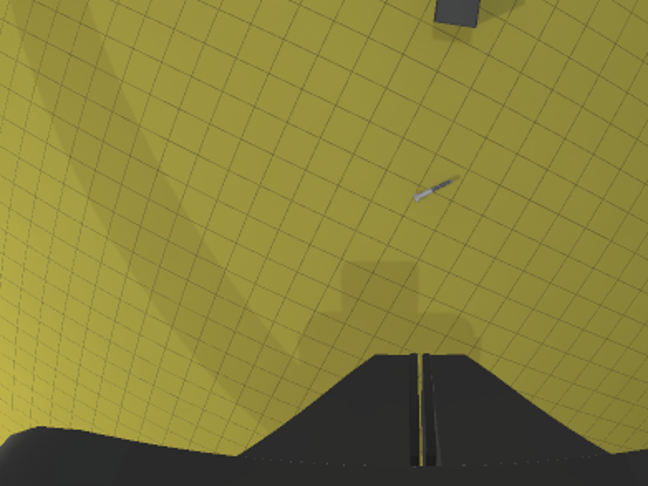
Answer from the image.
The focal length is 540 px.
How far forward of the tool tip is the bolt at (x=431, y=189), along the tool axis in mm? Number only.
213
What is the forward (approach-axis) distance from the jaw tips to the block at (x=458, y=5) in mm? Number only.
191
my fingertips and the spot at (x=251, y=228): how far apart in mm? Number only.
242
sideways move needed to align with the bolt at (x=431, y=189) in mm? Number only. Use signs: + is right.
12
